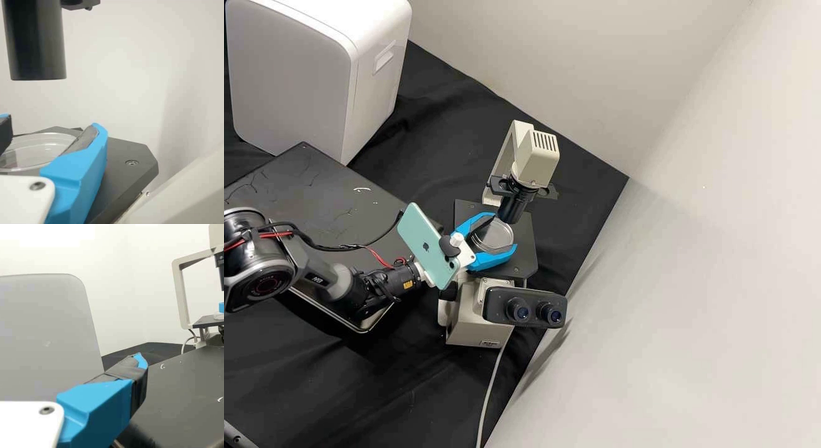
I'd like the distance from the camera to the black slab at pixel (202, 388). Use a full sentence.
Relative to the camera, the black slab at pixel (202, 388) sits at a depth of 30.6 cm.
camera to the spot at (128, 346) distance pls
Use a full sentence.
The spot at (128, 346) sits 134.7 cm from the camera.
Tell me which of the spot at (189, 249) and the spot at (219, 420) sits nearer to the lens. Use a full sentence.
Comparing the spot at (189, 249) and the spot at (219, 420), the smaller distance from the camera belongs to the spot at (219, 420).
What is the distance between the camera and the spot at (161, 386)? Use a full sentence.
The spot at (161, 386) is at a depth of 34.2 cm.
